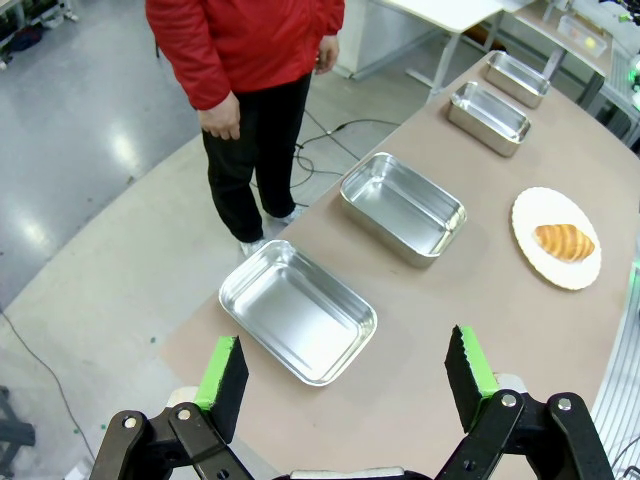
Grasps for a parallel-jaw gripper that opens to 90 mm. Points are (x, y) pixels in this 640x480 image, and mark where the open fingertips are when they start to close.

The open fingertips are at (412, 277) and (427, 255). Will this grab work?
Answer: No

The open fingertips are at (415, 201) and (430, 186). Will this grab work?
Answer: Yes

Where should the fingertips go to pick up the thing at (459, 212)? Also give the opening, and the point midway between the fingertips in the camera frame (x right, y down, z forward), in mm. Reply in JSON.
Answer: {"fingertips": [[430, 239], [456, 257]], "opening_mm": 51, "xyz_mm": [194, 4, 553]}

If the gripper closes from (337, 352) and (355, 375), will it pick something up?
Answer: Yes

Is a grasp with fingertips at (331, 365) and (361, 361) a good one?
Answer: No

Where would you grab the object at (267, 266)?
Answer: [[257, 365], [282, 339]]

